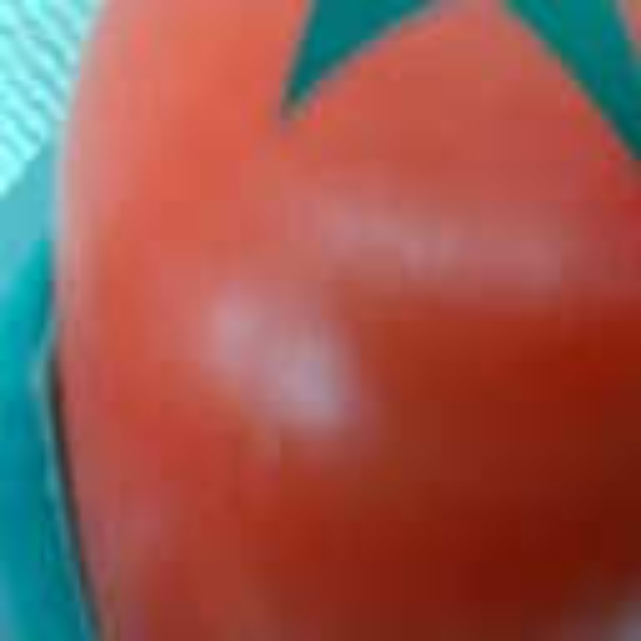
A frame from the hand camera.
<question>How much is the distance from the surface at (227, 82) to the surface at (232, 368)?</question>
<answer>The estimated distance from the surface at (232, 368) to the surface at (227, 82) is 0.6 inches.</answer>
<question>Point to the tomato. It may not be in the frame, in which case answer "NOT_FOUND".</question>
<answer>(378, 353)</answer>
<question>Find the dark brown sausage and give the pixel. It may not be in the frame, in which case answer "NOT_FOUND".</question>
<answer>NOT_FOUND</answer>
